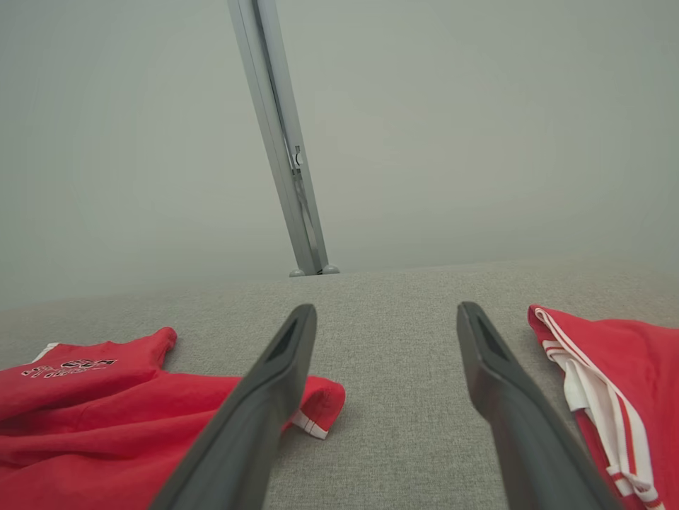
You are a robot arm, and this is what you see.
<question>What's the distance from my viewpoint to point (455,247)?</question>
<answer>Roughly 73.7 centimeters.</answer>
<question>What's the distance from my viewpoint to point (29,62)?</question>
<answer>Roughly 72.4 centimeters.</answer>
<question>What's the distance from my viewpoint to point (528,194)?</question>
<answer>Roughly 65.9 centimeters.</answer>
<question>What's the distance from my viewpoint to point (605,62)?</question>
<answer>Roughly 54.2 centimeters.</answer>
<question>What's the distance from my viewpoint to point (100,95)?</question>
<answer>Roughly 72.8 centimeters.</answer>
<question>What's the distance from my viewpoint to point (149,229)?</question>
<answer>Roughly 84.4 centimeters.</answer>
